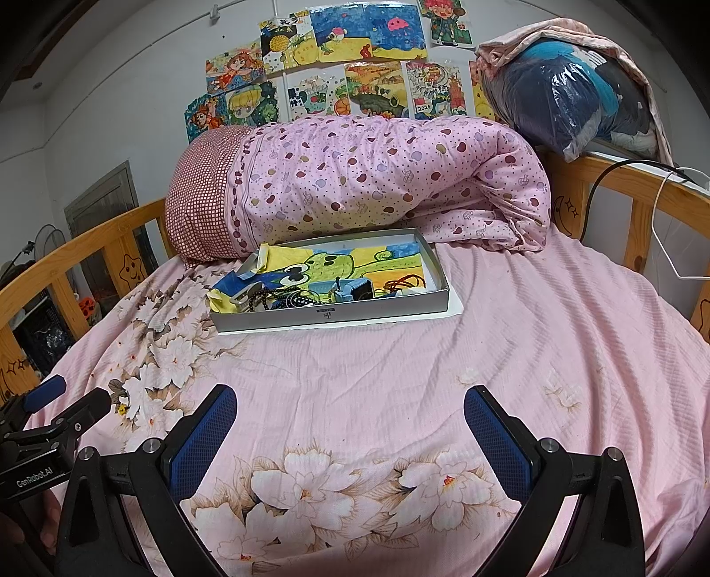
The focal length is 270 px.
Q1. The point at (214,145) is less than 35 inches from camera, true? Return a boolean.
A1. true

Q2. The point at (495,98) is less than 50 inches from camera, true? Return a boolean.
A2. true

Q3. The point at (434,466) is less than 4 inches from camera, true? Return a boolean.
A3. false

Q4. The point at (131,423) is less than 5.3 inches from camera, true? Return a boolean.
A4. false

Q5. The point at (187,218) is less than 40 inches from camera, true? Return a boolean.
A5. true

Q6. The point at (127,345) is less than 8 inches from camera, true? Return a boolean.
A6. false

